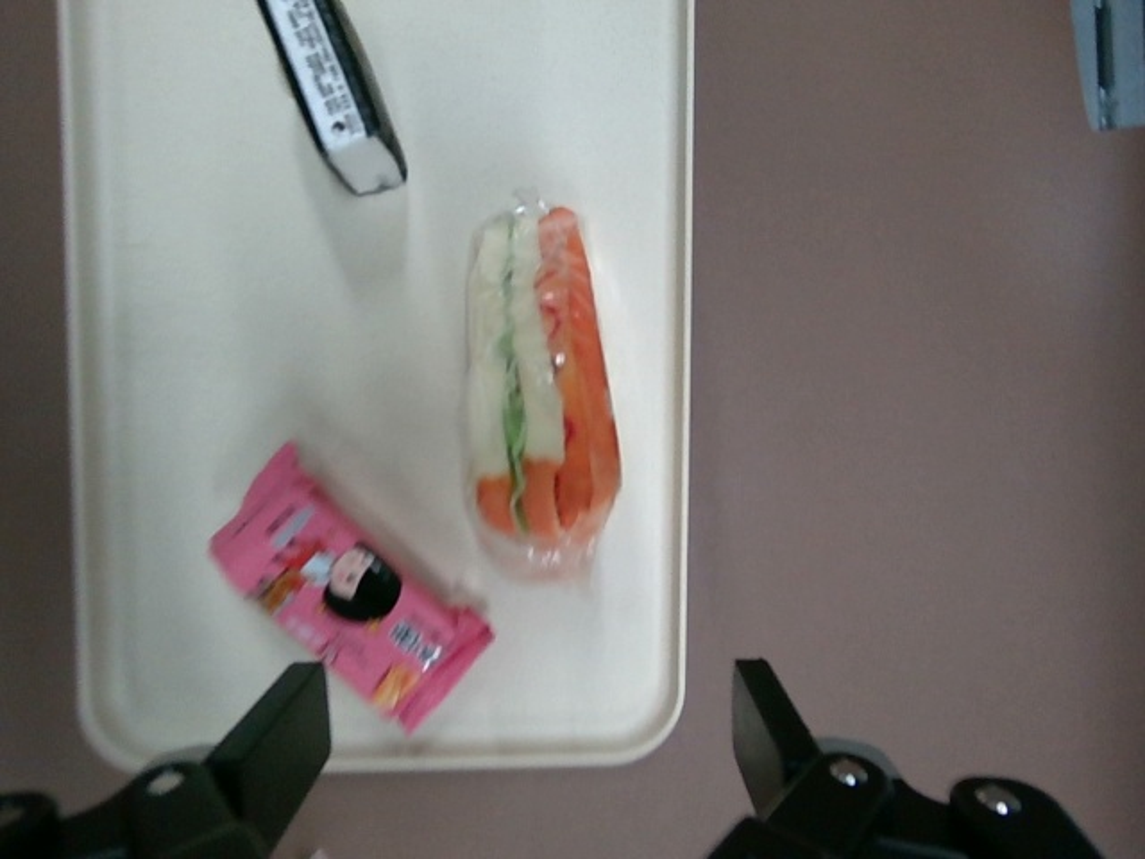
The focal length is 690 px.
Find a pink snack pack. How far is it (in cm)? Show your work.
Pixel: (349, 609)
Opposite edges: (246, 498), (450, 688)
Size in the image = sqrt((450 - 246)^2 + (688 - 498)^2) = 279 px
True size ≈ 11.7 cm
Distance = focal length * true size / size in the image = 690 * 11.7 / 279 = 28.9 cm
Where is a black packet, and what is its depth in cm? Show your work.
Pixel: (335, 81)
Opposite edges: (297, 105), (372, 75)
Size in the image = sqrt((372 - 297)^2 + (105 - 75)^2) = 81 px
True size ≈ 2.9 cm
Distance = focal length * true size / size in the image = 690 * 2.9 / 81 = 24.7 cm
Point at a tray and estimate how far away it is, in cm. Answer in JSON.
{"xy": [199, 321], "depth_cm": 30.2}
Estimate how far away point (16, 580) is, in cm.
30.3
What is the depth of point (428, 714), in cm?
29.4
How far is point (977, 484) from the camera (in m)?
0.332
